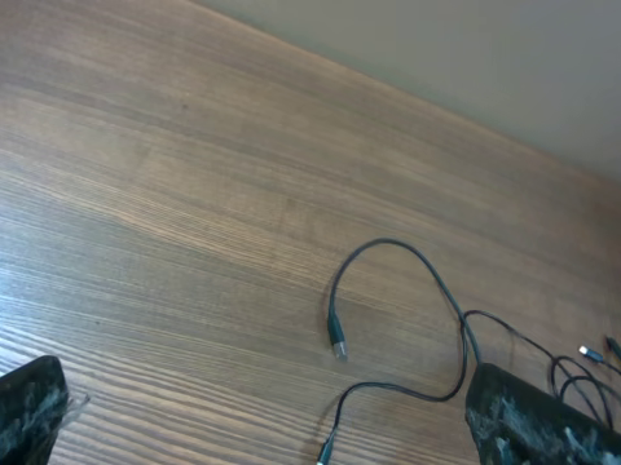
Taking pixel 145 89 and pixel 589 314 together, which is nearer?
pixel 145 89

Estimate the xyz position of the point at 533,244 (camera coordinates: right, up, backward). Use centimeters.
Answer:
(31.1, -1.7, -61.6)

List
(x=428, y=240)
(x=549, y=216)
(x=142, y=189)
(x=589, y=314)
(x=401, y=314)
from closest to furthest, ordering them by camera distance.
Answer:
(x=142, y=189), (x=401, y=314), (x=428, y=240), (x=589, y=314), (x=549, y=216)

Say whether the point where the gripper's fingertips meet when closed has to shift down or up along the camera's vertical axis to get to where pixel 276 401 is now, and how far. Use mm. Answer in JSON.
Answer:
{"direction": "down", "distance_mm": 117}

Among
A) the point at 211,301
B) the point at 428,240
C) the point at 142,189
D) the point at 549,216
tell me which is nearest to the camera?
the point at 211,301

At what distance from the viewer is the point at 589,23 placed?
1.922 feet

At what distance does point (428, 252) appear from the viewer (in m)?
0.531

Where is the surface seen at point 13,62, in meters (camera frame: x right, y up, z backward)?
(-0.324, 0.186, -0.428)

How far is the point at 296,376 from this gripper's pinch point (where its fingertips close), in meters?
0.313

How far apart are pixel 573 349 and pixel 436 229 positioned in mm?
222

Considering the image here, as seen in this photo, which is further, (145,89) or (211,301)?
(145,89)

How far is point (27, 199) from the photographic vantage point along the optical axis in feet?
1.202

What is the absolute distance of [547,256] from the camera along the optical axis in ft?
2.019

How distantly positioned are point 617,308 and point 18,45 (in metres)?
0.837

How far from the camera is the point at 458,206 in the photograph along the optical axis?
59.4 centimetres

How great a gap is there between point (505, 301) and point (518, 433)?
0.504m

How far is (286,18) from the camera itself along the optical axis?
0.610 metres

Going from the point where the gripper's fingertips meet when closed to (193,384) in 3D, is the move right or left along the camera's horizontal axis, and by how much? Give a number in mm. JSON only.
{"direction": "left", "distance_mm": 91}

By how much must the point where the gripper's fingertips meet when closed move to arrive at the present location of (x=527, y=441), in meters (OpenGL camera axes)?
(0.049, -0.004, 0.015)

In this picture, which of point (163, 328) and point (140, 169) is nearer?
point (163, 328)

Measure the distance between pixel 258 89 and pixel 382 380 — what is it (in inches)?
15.24

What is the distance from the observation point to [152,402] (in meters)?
0.331

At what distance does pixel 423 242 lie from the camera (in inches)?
21.12

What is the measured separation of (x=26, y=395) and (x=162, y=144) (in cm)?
41.6

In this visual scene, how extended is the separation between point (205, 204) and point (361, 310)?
20.1cm

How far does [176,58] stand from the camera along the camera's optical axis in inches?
20.60

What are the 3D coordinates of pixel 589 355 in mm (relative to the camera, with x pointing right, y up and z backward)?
(345, -154, -551)
